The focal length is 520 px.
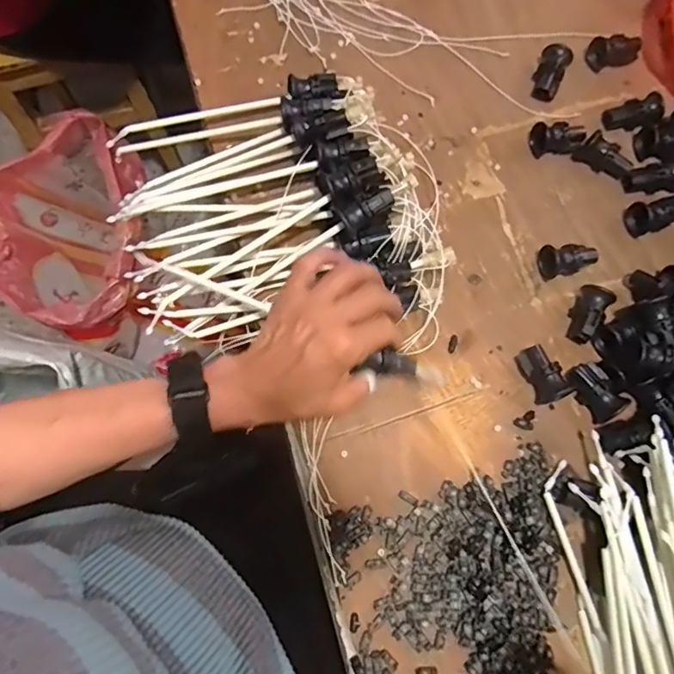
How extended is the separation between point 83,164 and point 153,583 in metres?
0.670

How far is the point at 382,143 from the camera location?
1.456 feet

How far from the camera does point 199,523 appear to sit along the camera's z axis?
0.452m

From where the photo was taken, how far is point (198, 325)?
1.446 ft

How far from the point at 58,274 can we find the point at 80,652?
71.1cm

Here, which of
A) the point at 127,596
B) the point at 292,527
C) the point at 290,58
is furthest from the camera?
the point at 290,58

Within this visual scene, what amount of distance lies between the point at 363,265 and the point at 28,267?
62.7 cm

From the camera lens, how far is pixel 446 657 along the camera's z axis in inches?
14.74

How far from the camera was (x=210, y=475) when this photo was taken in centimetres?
35.9

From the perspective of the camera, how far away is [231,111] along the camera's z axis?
47.9cm

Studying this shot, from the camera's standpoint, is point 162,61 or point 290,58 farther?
point 162,61

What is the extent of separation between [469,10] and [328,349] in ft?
1.403

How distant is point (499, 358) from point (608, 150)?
219 millimetres

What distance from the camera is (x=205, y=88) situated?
1.708 ft

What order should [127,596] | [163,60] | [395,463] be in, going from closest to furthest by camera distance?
[127,596]
[395,463]
[163,60]

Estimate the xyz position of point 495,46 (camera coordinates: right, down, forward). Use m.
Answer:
(0.160, -0.293, 0.528)

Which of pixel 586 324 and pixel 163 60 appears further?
pixel 163 60

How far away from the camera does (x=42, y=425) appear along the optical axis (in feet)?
1.007

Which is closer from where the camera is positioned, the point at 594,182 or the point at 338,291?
the point at 338,291

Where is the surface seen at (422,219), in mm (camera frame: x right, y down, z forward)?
(70, -97, 429)

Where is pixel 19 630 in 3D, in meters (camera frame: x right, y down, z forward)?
(-0.131, 0.121, 0.215)

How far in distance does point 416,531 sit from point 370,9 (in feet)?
1.675

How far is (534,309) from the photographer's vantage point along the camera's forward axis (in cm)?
45.7
